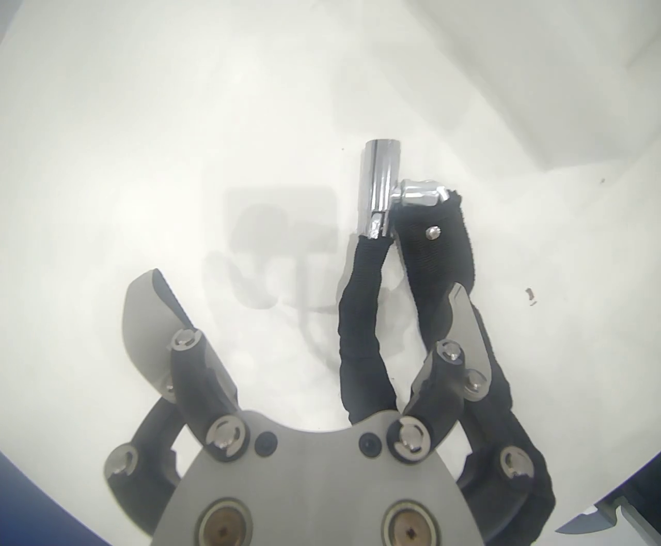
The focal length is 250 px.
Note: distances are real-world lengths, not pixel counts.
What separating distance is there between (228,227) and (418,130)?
12.5 cm

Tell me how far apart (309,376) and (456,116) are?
0.605 feet

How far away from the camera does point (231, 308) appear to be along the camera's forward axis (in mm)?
168

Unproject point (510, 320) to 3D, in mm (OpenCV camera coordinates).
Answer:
(119, 29, 151)

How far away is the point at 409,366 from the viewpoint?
0.163 m

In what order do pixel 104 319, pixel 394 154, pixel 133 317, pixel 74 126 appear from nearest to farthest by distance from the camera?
pixel 133 317, pixel 394 154, pixel 74 126, pixel 104 319

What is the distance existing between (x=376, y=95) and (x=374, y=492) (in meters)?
0.169

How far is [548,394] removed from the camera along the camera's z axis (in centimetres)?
15.7

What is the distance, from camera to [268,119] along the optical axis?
141 mm

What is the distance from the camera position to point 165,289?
95 millimetres

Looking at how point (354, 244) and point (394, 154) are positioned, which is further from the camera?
point (354, 244)

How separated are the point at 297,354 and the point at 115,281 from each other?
0.139m

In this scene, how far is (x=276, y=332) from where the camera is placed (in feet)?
0.553

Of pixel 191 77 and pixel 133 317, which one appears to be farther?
pixel 191 77

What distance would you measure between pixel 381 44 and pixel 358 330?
6.25 inches

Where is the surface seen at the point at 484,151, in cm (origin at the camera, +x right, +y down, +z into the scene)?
(9.2, -6.9, 13.4)

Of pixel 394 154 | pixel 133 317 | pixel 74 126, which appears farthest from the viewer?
pixel 74 126

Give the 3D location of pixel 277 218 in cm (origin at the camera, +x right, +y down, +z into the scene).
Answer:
(-2.6, -3.4, 15.3)

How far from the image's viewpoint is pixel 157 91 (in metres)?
0.140

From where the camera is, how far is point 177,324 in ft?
0.281

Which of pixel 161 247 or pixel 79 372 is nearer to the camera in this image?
pixel 161 247

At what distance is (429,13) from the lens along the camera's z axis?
122 mm

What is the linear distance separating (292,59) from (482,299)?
179 millimetres
